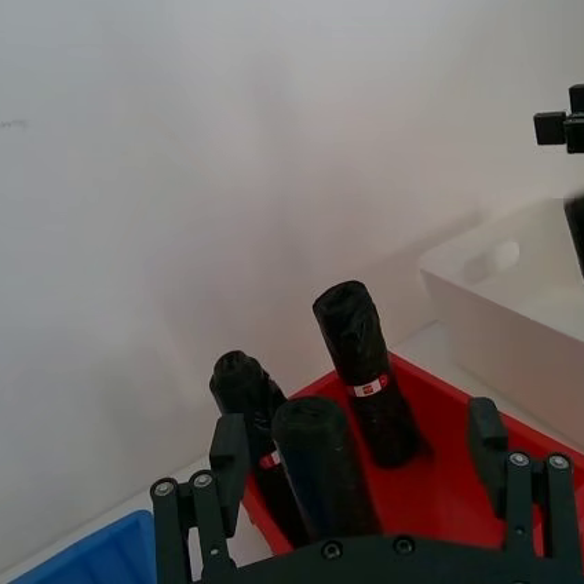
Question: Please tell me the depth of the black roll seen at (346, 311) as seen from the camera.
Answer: 39.6 centimetres.

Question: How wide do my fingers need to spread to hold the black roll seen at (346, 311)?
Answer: 3.9 centimetres.

